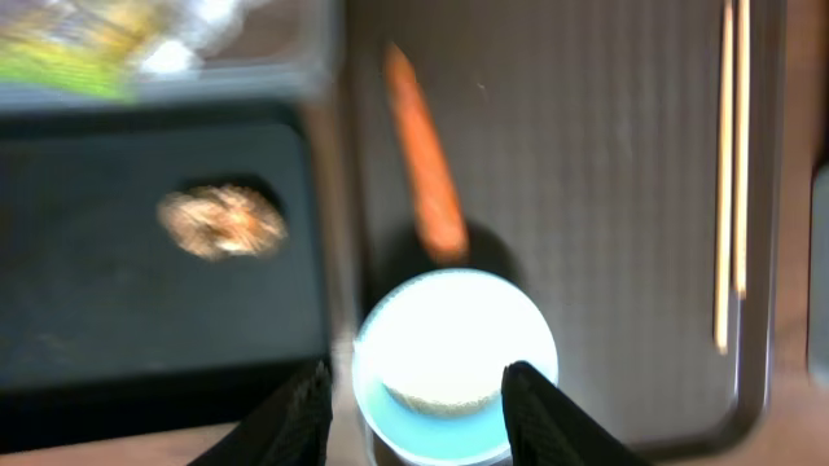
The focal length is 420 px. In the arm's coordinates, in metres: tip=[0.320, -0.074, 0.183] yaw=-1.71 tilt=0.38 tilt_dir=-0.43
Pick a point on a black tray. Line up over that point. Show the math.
Black tray: at (157, 337)
Going straight down, the gripper lands at: (383, 258)
Offset right in the picture ≈ -0.148 m
Offset up in the picture ≈ -0.052 m
Picture right, in the arm's axes = (cos(yaw), sin(yaw)) = (cos(-1.71), sin(-1.71)) = (-0.139, -0.990)
Picture up, in the arm's axes = (-sin(yaw), cos(yaw)) = (0.990, -0.139)
Move = offset right × picture right + offset up × picture up = -0.148 × (-0.139, -0.990) + (-0.052) × (0.990, -0.139) = (-0.031, 0.154) m
New position = tip + move = (0.320, -0.074) + (-0.031, 0.154) = (0.289, 0.080) m
Distance to move = √((-0.031)² + 0.154²) = 0.157 m
Lined up already (within 0.02 m)? 0.157 ≥ 0.02, so no
